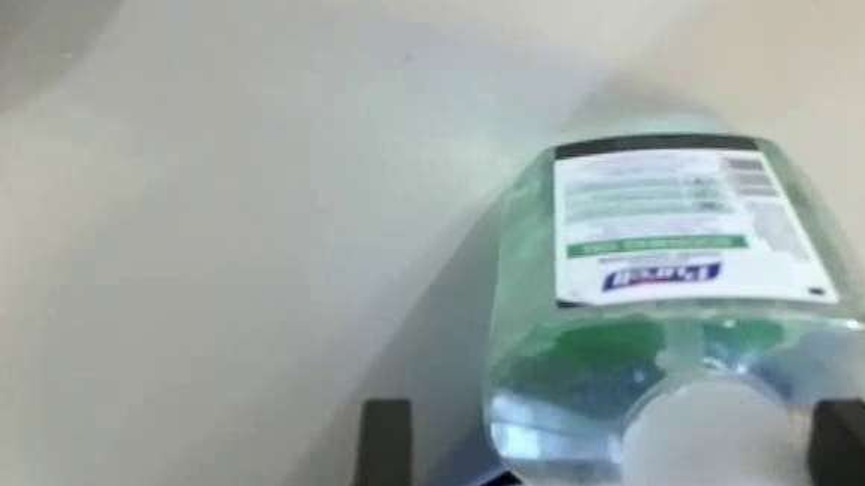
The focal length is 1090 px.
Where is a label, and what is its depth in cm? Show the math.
Position in the image: (680, 228)
Opposite edges: (555, 224), (800, 222)
Apparent size = sqrt((800 - 555)**2 + (224 - 222)**2) = 245 px
Real size ~ 4.6 cm
Distance = focal length * real size / apparent size = 1090 * 4.6 / 245 = 20.5 cm
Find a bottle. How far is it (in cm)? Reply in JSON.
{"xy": [686, 310], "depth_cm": 17.9}
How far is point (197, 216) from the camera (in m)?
0.284
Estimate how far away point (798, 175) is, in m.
0.246
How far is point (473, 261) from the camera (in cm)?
28.4
